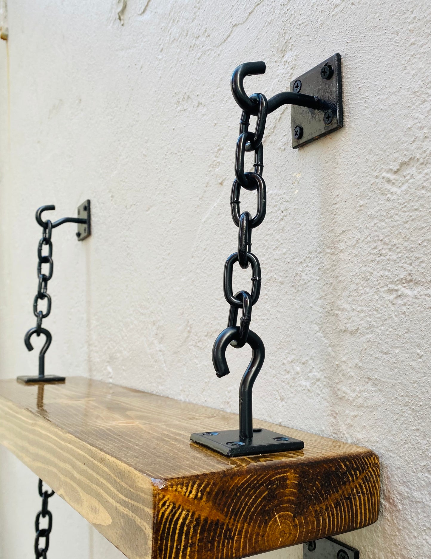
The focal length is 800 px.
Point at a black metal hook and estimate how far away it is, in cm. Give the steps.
Position in the image: (246, 376)
Edges: (233, 326), (249, 438)
Size in the image = √((249 - 233)² + (438 - 326)²) = 113 px
Actual size ≈ 8.5 cm
Depth = focal length × actual size / size in the image = 800 × 8.5 / 113 = 60.2 cm
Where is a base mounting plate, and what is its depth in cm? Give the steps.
Position in the image: (247, 445)
Edges: (191, 440), (303, 444)
Size in the image = √((303 - 191)² + (444 - 440)²) = 112 px
Actual size ≈ 8.3 cm
Depth = focal length × actual size / size in the image = 800 × 8.3 / 112 = 59.3 cm
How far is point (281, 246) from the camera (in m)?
0.740
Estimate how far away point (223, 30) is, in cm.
85.0
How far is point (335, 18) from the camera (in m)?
0.682
